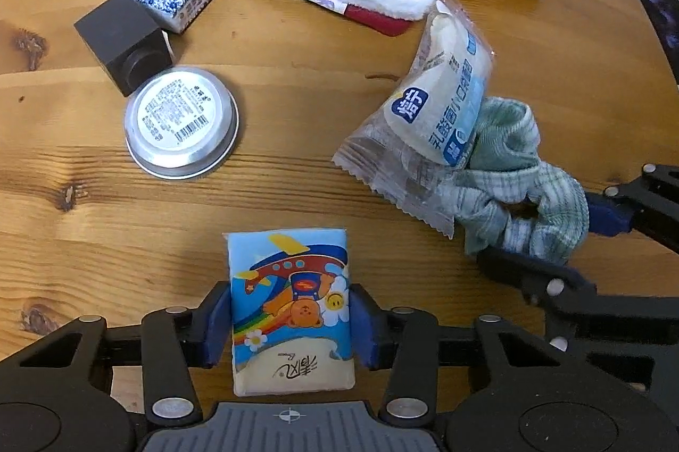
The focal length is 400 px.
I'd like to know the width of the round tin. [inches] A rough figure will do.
Approx. 2 inches

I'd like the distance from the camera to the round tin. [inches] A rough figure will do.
Approx. 6 inches

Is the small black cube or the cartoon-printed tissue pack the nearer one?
The cartoon-printed tissue pack

